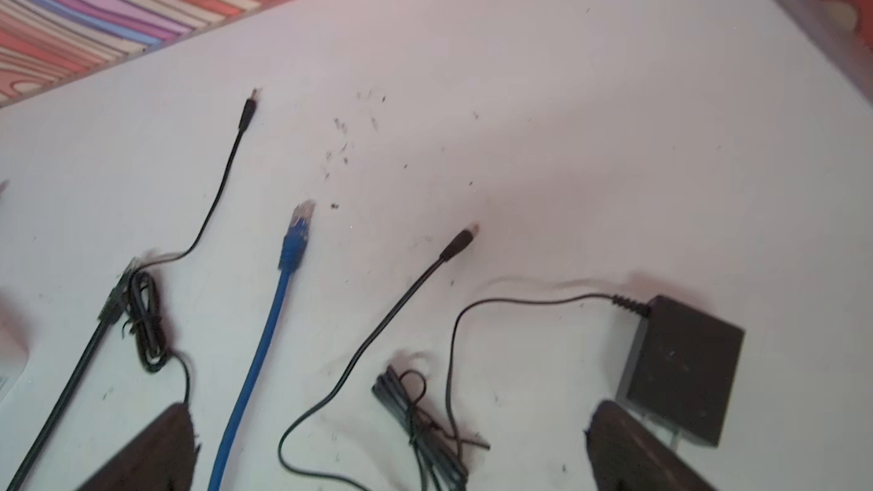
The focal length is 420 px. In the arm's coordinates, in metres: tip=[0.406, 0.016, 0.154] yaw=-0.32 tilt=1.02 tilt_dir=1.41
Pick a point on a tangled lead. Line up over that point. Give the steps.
Tangled lead: pixel (426, 429)
Spot straight below the gripper: (447, 439)
Offset right in the picture: about -0.010 m
Offset up in the picture: about 0.005 m
Picture right, in the arm's axes = (cos(yaw), sin(yaw)) = (cos(-0.32), sin(-0.32)) = (0.949, -0.315)
Picture up, in the arm's axes = (-sin(yaw), cos(yaw)) = (0.315, 0.949)
Move = offset right * picture right + offset up * picture up = -0.010 * (0.949, -0.315) + 0.005 * (0.315, 0.949) = (-0.008, 0.008) m
Goal = tip + move = (0.406, 0.016) + (-0.008, 0.008) = (0.398, 0.024) m
Distance to move = sqrt((-0.008)^2 + 0.008^2) = 0.011 m
Lined up already (within 0.02 m)? 0.011 < 0.02, so yes
